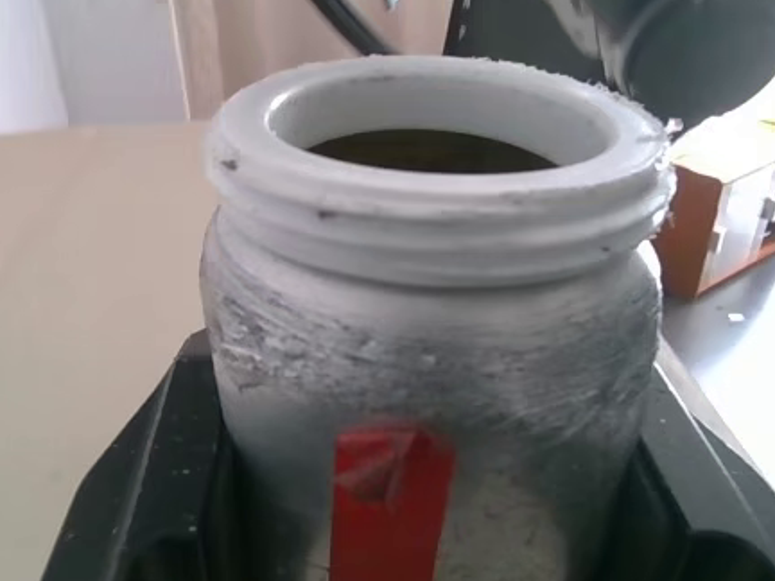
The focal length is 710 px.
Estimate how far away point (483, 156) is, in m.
0.073
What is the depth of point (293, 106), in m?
0.066
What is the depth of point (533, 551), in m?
0.064
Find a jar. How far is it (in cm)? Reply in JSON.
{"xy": [436, 339], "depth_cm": 5.4}
